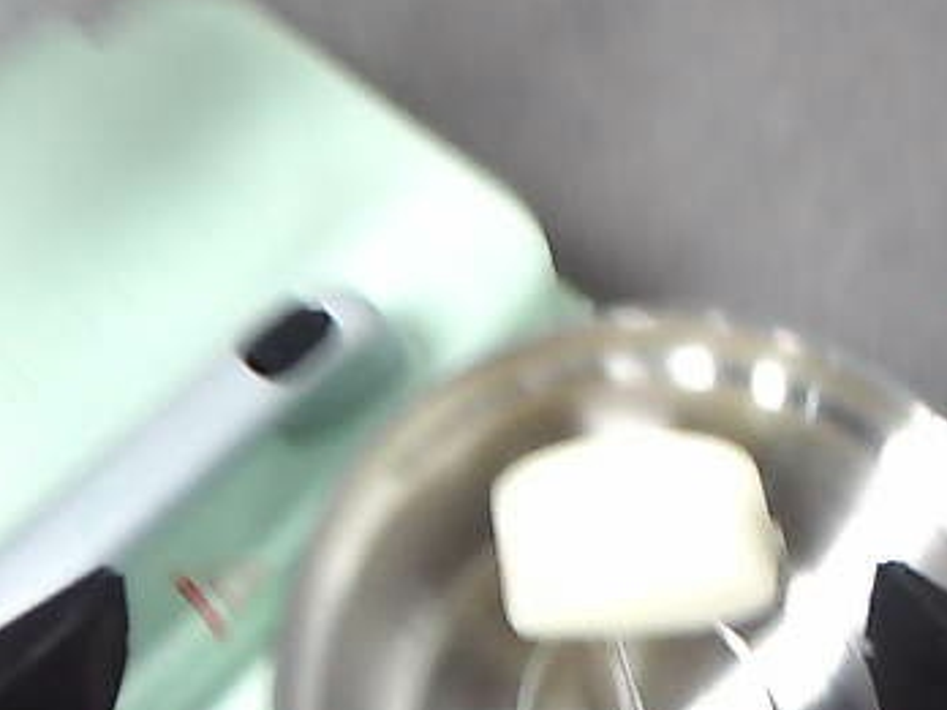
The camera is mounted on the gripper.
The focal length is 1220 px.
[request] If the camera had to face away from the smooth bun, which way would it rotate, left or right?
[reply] Left
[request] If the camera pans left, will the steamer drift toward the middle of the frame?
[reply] No
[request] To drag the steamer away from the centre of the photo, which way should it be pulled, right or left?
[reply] Right
